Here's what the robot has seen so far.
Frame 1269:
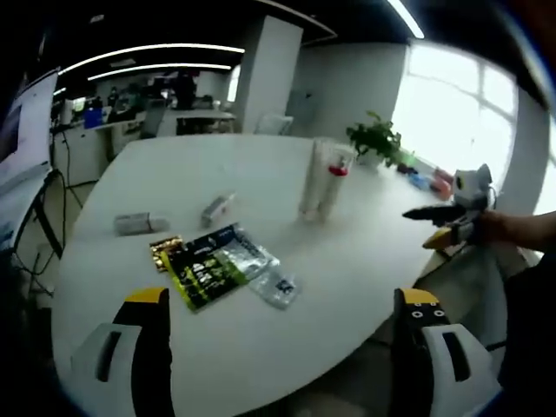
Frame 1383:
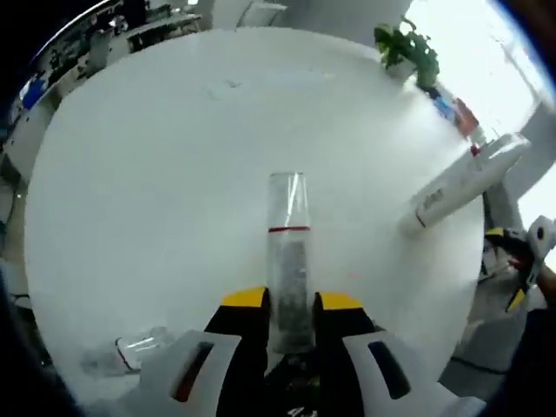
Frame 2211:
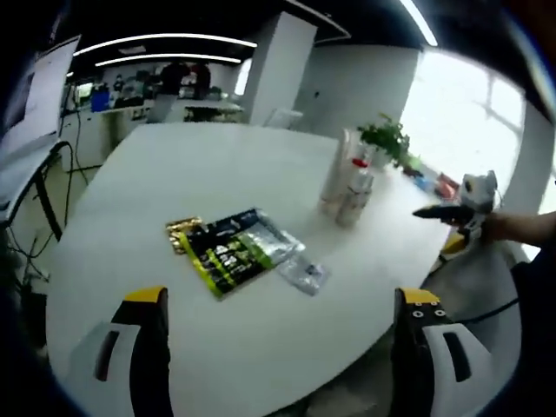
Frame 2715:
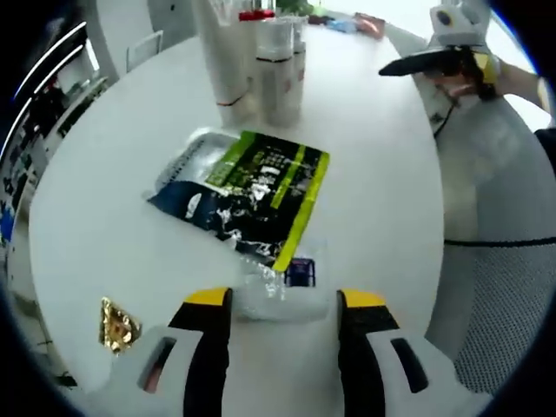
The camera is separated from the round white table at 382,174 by 17.0 cm.
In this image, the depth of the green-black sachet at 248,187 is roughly 15.8 cm.
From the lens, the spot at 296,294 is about 12.3 cm away.
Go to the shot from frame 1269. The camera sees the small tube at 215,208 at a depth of 34.2 cm.
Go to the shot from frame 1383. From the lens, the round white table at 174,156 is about 17.1 cm away.
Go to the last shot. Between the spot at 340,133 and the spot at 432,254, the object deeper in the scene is the spot at 340,133.
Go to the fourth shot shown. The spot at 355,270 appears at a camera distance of 13.0 cm.
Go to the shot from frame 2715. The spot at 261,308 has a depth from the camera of 11.9 cm.
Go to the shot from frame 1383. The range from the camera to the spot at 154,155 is 16.6 cm.
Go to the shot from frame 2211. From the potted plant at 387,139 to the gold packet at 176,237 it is 110.3 cm.
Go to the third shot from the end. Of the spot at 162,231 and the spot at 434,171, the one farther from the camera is the spot at 434,171.
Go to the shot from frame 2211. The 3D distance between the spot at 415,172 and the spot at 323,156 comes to 93.7 cm.
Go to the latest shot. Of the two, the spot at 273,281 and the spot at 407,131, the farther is the spot at 407,131.
